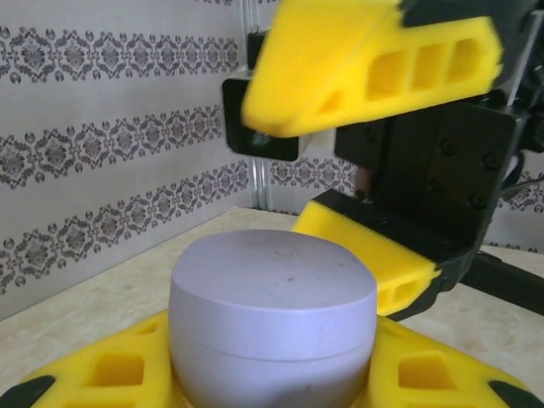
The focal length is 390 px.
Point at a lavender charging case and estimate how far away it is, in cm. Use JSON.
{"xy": [271, 326], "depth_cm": 5.7}
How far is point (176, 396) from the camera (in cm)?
6.4
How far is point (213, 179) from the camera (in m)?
0.839
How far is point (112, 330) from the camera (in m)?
0.479
